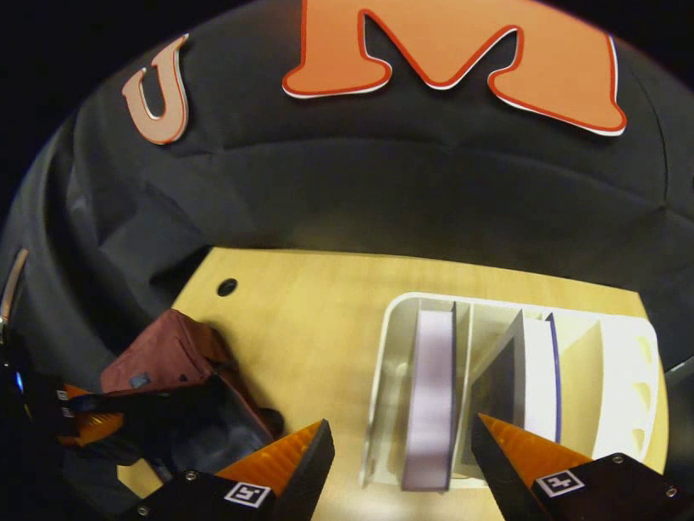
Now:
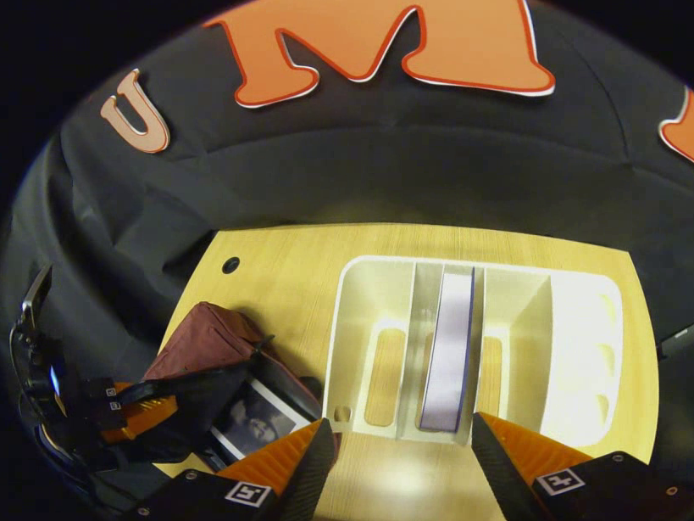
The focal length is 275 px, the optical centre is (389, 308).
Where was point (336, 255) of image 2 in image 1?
[351, 288]
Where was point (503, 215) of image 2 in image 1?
[531, 254]
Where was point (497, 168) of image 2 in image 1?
[543, 205]
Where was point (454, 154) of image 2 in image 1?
[506, 187]
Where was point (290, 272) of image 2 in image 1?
[295, 302]
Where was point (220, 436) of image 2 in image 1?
hidden
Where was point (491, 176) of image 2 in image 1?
[535, 214]
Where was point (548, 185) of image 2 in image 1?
[585, 226]
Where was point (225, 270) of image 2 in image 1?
[220, 292]
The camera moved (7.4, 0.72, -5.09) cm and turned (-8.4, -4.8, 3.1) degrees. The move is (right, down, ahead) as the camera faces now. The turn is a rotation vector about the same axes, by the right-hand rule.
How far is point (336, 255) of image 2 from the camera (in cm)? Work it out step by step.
Same point in image 1: (351, 288)
Lens distortion: too large to triangulate
Depth by eye ≈ 55.4 cm
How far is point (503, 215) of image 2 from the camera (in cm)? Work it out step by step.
Same point in image 1: (531, 254)
Lens distortion: too large to triangulate
Depth by eye ≈ 45.0 cm
